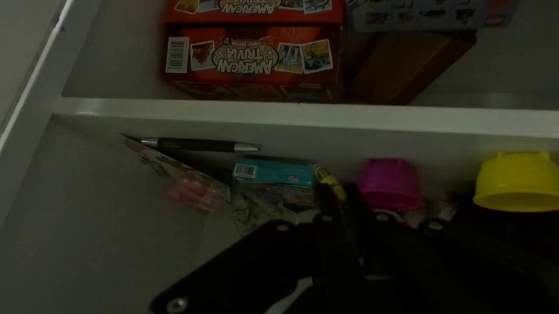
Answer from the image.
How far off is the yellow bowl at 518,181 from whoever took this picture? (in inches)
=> 8.5 in
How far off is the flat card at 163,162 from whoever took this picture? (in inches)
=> 14.9 in
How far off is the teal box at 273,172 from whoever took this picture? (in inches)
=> 12.8 in
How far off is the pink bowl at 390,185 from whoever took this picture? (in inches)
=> 10.7 in
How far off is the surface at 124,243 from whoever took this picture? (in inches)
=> 18.2 in
